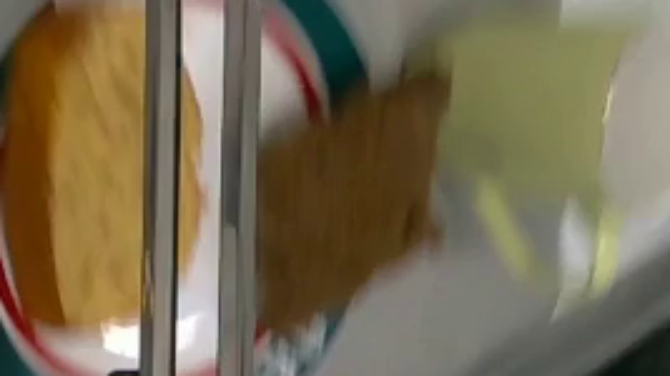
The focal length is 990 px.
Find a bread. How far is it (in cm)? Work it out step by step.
Location: (76, 91)
Edge pixels: (71, 327), (75, 8)
Size in pixels = sqrt((75 - 71)^2 + (327 - 8)^2) = 319 px
Actual size: about 10.2 cm
Distance = focal length * actual size / size in pixels = 990 * 10.2 / 319 = 31.7 cm
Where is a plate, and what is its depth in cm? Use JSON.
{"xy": [38, 372], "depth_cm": 34.4}
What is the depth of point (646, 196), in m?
0.40
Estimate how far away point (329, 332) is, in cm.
42.7
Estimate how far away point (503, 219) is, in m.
0.43
